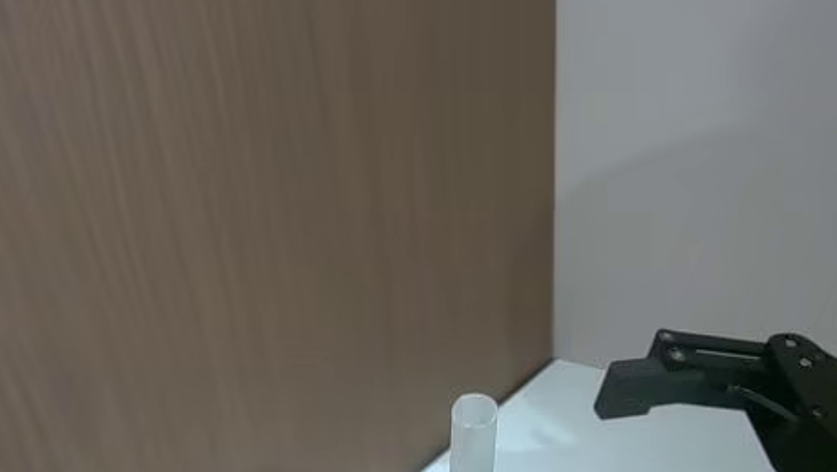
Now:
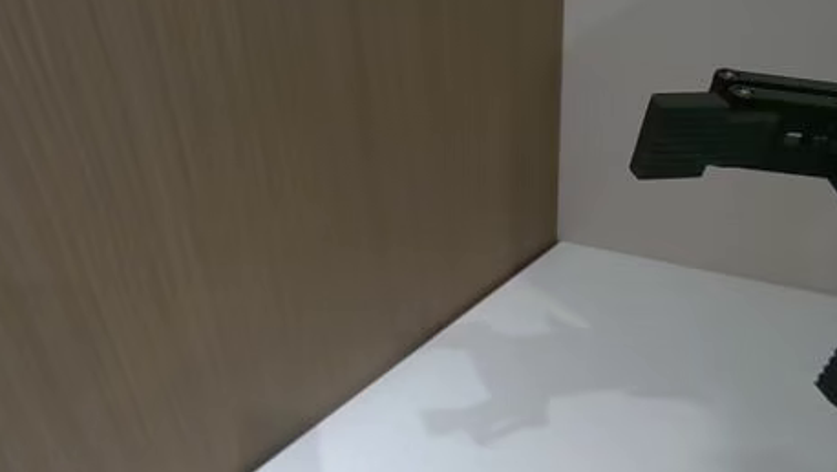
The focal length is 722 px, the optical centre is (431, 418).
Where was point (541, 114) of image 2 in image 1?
[539, 254]
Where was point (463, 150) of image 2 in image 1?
[470, 292]
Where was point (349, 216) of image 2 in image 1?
[371, 357]
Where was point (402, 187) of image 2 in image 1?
[417, 328]
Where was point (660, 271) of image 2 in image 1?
hidden
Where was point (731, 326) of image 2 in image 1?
[710, 448]
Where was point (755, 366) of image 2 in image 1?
out of view
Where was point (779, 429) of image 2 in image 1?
out of view
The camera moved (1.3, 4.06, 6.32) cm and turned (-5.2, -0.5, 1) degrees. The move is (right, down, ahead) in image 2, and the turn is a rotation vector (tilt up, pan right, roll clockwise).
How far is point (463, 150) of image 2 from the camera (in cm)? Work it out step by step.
In image 1: (470, 292)
Lens distortion: small
Corrected for the turn = (470, 292) rotated by (5.2, 0.5, -1) degrees = (474, 222)
Disparity in y = 222 − 150 = 72 px
Pixels from centre = 222 − 418 = -196 px
Depth = (focal length × move down − pixels from centre × move ahead) / disparity = (722 × 4.06 − (-196) × 6.32) / 72 = (2931.32 − (-1238.72)) / 72 = 4170.04 / 72 = 57.9 cm
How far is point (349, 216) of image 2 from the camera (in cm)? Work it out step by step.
In image 1: (371, 357)
Lens distortion: small
Corrected for the turn = (371, 357) rotated by (5.2, 0.5, -1) degrees = (375, 291)
Disparity in y = 291 − 216 = 75 px
Pixels from centre = 291 − 418 = -127 px
Depth = (focal length × move down − pixels from centre × move ahead) / disparity = (722 × 4.06 − (-127) × 6.32) / 75 = (2931.32 − (-802.64)) / 75 = 3733.96 / 75 = 49.8 cm
